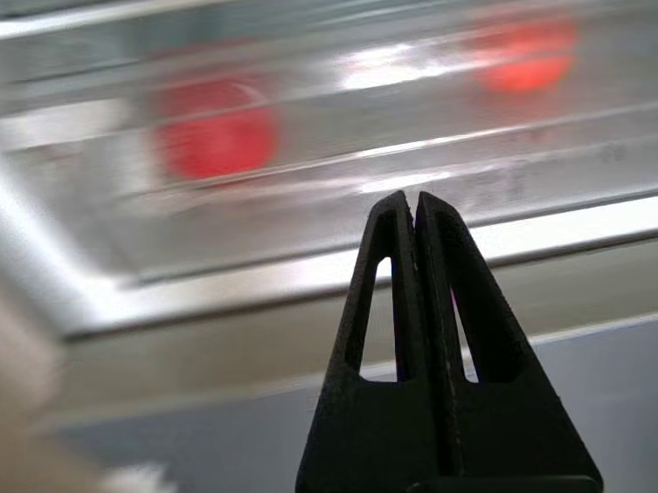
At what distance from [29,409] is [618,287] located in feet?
1.269

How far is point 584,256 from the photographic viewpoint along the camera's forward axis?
1.232ft

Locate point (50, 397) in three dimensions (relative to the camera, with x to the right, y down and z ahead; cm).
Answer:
(-17.7, 9.6, 37.4)

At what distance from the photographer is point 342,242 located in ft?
1.214

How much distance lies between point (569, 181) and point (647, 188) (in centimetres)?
5.4

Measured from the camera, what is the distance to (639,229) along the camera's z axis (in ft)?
1.206

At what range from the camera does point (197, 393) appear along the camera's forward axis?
0.362 meters

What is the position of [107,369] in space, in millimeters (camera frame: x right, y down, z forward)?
(-144, 80, 380)

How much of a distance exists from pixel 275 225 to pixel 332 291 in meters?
0.059

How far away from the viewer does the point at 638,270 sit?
14.28 inches

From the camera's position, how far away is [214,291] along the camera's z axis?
1.247 ft

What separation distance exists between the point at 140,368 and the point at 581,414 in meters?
0.336

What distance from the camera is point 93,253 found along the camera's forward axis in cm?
36.3

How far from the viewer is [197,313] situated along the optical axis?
390mm

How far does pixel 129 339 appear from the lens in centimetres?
39.0

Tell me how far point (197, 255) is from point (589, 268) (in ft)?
0.852

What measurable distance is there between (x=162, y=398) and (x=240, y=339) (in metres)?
0.059

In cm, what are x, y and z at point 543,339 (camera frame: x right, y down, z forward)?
(13.6, 5.9, 34.9)
